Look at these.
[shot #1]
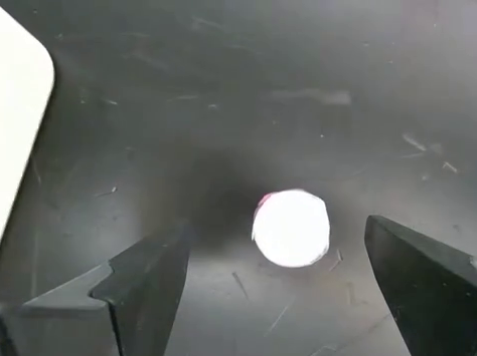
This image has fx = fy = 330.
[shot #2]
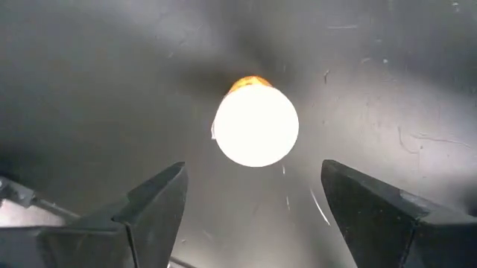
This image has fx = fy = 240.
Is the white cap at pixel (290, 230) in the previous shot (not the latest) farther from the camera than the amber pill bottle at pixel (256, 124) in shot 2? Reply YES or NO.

NO.

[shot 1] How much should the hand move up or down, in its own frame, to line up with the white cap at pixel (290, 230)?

Up 3 mm.

